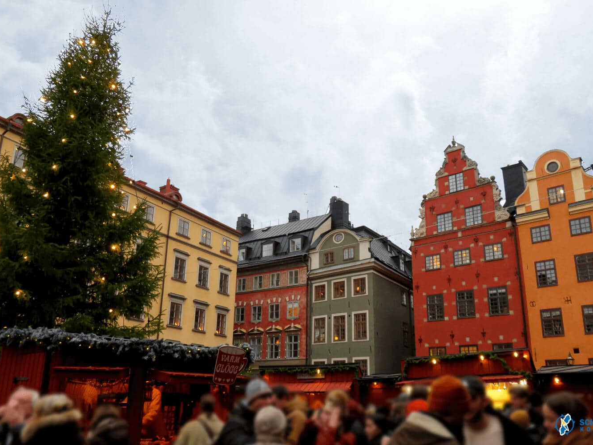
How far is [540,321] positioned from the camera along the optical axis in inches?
1004

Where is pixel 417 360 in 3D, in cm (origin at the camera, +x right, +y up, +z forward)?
(638, -729, 2606)

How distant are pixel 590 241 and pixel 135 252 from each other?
876 inches

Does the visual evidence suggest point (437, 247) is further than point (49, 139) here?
Yes

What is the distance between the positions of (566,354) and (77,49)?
82.7ft

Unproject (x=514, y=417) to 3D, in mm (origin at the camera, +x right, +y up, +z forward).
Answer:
(2353, -2102, 5300)

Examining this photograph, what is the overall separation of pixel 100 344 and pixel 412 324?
30.3 metres

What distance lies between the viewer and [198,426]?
18.5ft

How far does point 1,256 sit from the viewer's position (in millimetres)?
12959

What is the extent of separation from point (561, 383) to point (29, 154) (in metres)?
23.3

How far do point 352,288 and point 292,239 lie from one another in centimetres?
762

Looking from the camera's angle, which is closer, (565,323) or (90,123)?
(90,123)

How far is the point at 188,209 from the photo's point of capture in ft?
110

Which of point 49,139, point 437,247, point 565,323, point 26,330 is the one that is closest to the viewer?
point 26,330

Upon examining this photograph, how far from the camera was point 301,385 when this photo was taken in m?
28.9

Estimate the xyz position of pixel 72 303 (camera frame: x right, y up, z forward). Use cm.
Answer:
(-595, -216, 1317)

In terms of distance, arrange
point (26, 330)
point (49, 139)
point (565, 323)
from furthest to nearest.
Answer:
point (565, 323) → point (49, 139) → point (26, 330)

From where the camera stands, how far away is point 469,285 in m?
28.4

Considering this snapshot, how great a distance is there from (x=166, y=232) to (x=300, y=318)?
11.6m

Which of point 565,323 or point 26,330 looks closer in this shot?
point 26,330

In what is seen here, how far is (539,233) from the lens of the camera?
26.7m

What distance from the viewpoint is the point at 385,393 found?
27465 millimetres

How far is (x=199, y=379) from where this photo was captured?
13119mm
